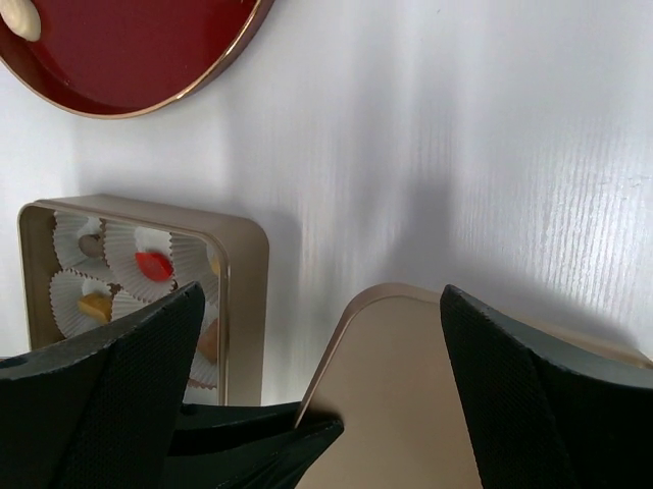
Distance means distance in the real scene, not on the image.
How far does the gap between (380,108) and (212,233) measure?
0.432 ft

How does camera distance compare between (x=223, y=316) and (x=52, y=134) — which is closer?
(x=223, y=316)

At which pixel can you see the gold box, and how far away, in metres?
[246, 267], 0.269 metres

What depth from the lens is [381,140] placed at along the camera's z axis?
0.255 m

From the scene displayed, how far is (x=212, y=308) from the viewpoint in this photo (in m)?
0.314

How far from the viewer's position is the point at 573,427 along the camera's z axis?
6.8cm

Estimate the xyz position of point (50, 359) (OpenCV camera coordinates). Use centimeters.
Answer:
(-5.4, 2.3, 7.8)

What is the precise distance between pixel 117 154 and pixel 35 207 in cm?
7.3

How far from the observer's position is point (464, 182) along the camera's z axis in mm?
243

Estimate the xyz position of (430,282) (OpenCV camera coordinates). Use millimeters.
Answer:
(67, 25, 261)

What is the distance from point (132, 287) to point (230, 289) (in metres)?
0.112

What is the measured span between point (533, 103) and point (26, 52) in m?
0.386

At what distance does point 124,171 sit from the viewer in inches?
12.92

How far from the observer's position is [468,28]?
22.6cm

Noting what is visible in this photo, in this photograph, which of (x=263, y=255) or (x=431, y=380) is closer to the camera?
(x=431, y=380)

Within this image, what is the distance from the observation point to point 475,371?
0.370ft

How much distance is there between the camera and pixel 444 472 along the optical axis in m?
0.244

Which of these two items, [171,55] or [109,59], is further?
[109,59]
